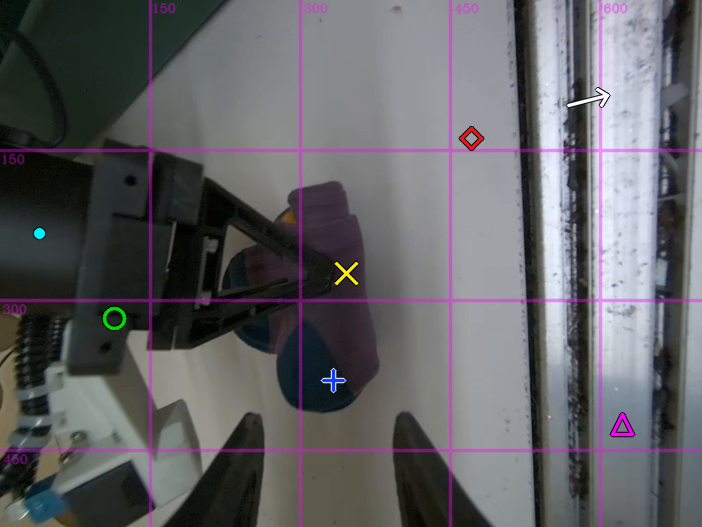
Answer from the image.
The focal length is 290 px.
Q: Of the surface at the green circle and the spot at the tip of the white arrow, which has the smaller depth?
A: surface at the green circle
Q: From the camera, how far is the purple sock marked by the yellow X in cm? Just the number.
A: 16.8
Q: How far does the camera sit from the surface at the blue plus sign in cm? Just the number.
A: 15.4
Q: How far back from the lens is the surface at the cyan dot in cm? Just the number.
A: 8.2
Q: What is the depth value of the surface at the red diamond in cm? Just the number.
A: 15.0
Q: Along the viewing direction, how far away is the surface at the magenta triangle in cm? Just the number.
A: 14.7
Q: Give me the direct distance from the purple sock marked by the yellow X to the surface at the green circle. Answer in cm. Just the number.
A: 10.9
